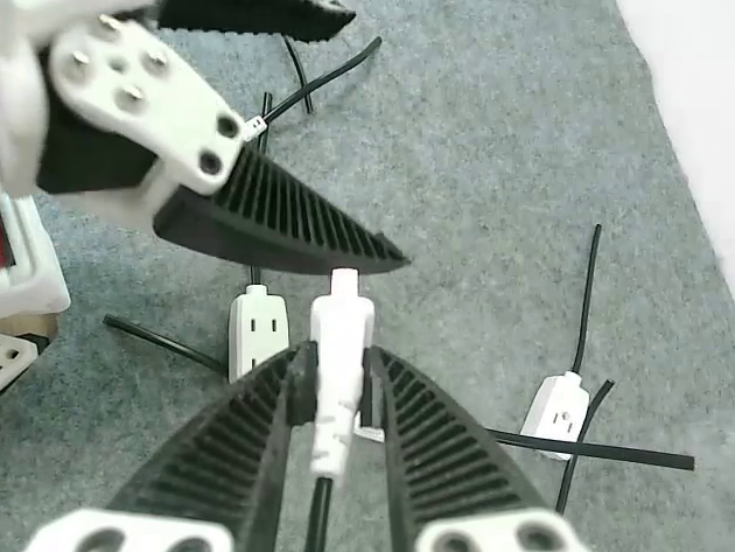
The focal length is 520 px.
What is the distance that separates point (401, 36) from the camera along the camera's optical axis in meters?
0.398

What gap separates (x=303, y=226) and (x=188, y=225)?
0.088ft

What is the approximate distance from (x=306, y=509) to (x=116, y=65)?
0.851 ft

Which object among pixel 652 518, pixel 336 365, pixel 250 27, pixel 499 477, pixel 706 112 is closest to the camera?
pixel 499 477

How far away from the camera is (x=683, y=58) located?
1.479ft

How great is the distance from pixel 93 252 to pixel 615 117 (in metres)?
0.418

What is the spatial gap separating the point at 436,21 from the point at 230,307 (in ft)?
0.906

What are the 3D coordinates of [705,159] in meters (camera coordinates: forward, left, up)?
(0.453, -0.293, 0.101)

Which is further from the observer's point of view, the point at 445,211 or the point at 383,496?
the point at 445,211

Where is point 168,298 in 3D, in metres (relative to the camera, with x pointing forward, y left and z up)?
(0.299, 0.112, -0.012)

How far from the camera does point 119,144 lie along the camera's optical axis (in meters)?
0.106

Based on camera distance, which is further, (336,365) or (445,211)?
(445,211)

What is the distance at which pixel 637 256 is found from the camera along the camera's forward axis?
42.6 centimetres

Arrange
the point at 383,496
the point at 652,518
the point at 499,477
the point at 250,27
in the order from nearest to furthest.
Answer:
the point at 499,477
the point at 250,27
the point at 383,496
the point at 652,518

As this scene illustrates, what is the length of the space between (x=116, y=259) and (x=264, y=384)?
0.218 meters

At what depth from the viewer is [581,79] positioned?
1.477 ft

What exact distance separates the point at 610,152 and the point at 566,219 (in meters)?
0.085

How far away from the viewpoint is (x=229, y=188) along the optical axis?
0.118 metres

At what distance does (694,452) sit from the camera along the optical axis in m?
0.398

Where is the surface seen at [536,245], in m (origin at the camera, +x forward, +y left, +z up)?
(0.394, -0.127, 0.023)

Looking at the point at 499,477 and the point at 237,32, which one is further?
the point at 237,32

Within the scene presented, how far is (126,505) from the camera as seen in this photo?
0.078 metres

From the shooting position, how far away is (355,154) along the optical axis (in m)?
0.360
